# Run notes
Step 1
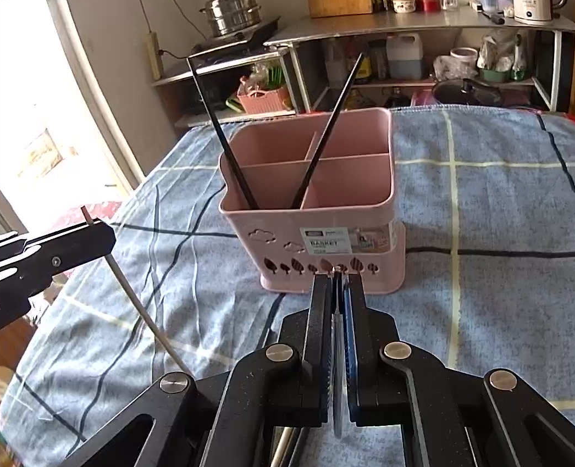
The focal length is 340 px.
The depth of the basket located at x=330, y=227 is 26.5 cm.
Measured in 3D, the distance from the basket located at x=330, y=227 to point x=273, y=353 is 19.0 cm.
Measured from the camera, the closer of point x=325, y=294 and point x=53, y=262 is point x=325, y=294.
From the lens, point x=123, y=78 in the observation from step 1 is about 131.0 cm away.
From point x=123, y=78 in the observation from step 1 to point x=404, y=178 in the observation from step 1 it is 142.7 cm.
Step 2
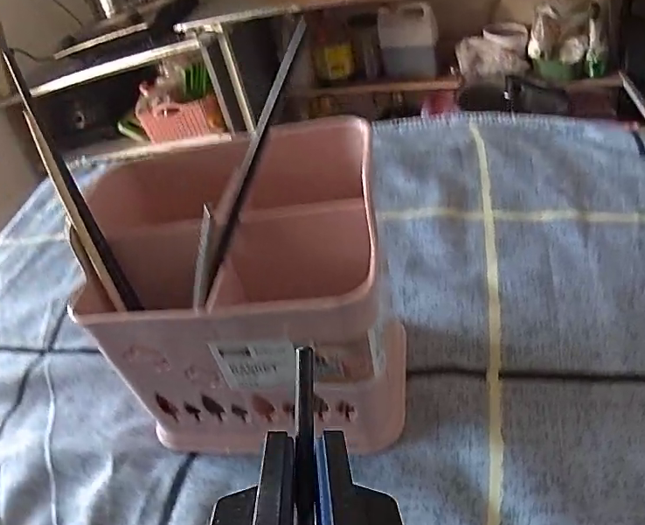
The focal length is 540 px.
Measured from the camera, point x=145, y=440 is 30.5 cm away.
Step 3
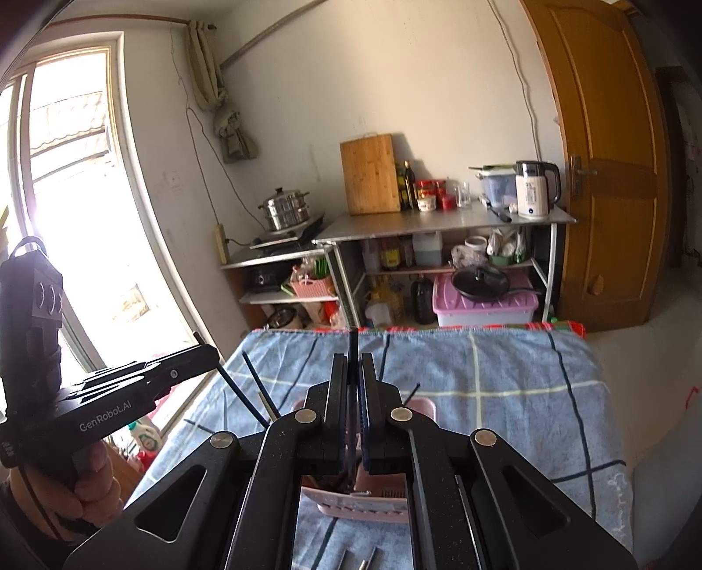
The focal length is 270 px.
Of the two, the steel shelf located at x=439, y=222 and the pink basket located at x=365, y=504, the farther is the steel shelf.
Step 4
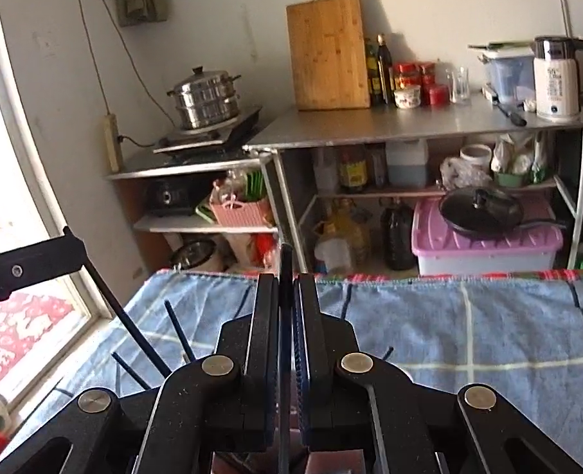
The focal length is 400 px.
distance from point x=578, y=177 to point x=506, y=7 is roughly 68.2 cm
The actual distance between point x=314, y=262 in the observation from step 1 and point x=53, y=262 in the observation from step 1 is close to 21.8 cm.
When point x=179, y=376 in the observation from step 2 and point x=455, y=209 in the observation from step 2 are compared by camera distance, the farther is point x=455, y=209 in the observation from step 2.
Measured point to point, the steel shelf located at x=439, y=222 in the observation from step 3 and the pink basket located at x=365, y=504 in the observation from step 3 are 113.3 cm apart.
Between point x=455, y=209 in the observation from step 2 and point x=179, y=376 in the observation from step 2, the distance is 26.1 cm.
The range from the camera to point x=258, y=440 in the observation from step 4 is 7.2 cm.
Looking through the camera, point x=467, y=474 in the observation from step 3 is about 6.0 cm away.
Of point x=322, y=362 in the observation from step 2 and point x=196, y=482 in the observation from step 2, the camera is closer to point x=322, y=362 in the observation from step 2.
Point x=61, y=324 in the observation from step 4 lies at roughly 159.5 cm from the camera.
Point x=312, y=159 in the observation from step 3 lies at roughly 150.3 cm from the camera.
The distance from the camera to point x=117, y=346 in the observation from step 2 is 24.5 cm.
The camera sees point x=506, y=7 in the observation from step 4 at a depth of 113.7 cm.
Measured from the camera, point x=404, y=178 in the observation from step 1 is 41.5 cm away.
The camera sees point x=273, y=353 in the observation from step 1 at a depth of 8.3 cm.
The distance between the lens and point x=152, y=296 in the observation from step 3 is 313.4 cm.
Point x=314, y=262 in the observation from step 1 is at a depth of 30.7 cm.
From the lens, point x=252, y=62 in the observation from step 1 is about 122.4 cm away.
